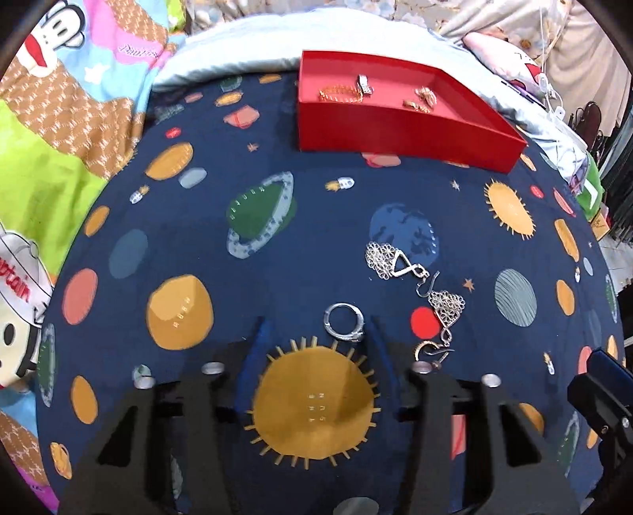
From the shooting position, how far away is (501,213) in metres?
0.175

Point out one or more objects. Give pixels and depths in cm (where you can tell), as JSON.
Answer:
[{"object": "silver ring", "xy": [343, 322]}, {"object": "red tray", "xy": [396, 127], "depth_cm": 17.5}]

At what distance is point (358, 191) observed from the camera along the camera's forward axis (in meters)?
0.177

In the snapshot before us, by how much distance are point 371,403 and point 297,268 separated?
0.288 ft

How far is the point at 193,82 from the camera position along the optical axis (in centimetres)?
30.3

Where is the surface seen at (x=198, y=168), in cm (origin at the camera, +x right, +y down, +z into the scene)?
(-10.6, -7.9, 19.0)

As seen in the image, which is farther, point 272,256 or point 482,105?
point 482,105

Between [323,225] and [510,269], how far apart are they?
5.98 inches

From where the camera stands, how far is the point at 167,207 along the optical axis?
167 millimetres

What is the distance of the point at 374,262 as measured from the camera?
0.148 m

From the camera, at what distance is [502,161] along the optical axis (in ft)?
0.635

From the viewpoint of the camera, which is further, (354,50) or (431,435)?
(354,50)

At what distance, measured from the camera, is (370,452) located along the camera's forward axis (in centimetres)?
9.2

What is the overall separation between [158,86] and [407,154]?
17.09 inches

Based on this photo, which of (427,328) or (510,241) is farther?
(510,241)

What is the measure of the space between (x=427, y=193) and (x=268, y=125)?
0.562ft

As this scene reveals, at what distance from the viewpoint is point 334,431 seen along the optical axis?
0.099 metres

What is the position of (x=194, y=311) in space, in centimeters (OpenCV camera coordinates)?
(-7.2, 3.2, 12.7)
